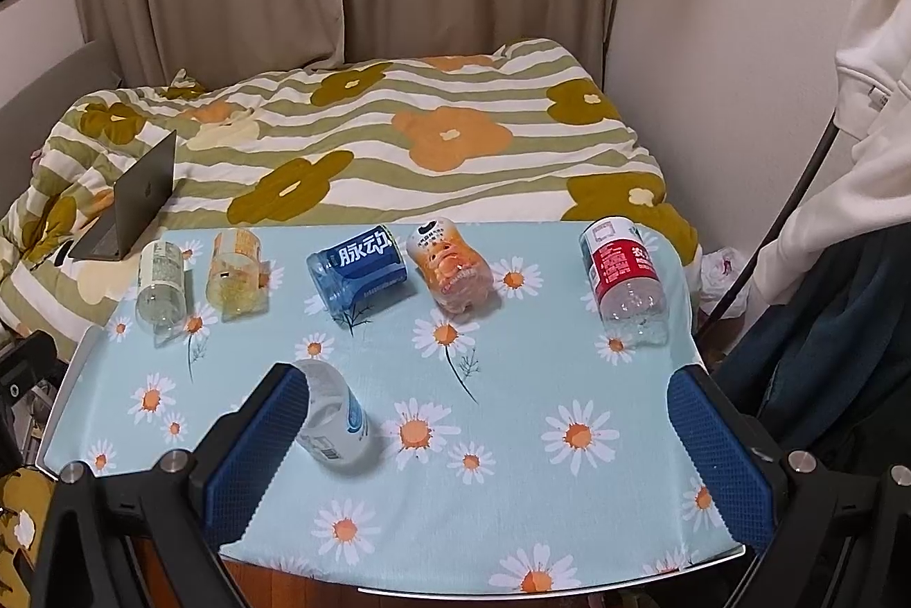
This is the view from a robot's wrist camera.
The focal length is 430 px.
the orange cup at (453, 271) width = 5.5 cm
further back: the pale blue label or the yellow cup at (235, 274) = the yellow cup
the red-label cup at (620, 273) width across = 6.3 cm
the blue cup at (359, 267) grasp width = 5.8 cm
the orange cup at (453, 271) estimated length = 9.6 cm
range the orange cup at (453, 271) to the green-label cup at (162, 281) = 31.9 cm
